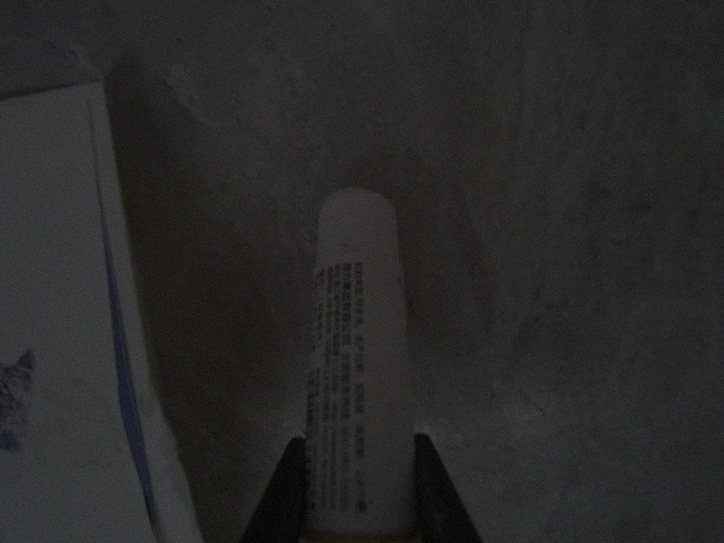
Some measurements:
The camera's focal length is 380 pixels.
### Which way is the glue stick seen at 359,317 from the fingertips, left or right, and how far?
right: 0.3 cm

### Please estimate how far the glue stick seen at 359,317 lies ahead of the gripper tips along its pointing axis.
1.1 cm

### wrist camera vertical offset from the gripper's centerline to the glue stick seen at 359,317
up: 3.2 cm

